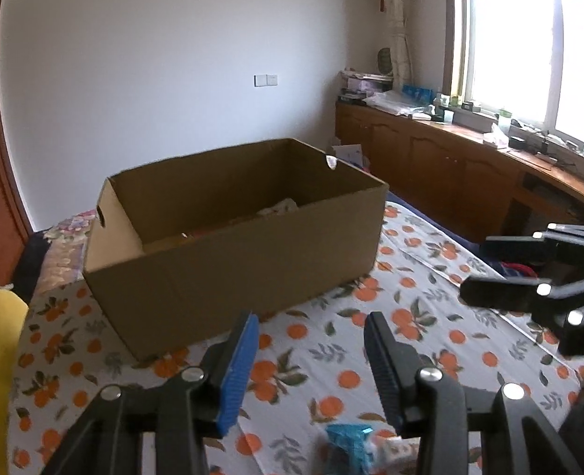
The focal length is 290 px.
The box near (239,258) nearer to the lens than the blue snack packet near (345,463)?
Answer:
no
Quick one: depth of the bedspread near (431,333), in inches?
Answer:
It's about 10.8 inches away.
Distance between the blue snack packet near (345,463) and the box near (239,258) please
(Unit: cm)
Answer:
Around 19.1 centimeters, point to point.
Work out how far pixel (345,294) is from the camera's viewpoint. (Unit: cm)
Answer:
Roughly 33.3 centimeters from the viewpoint.
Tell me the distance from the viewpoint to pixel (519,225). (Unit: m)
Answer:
Pixel (519,225) sits about 1.135 meters away.
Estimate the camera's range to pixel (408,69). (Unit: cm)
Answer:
173.6 centimeters.
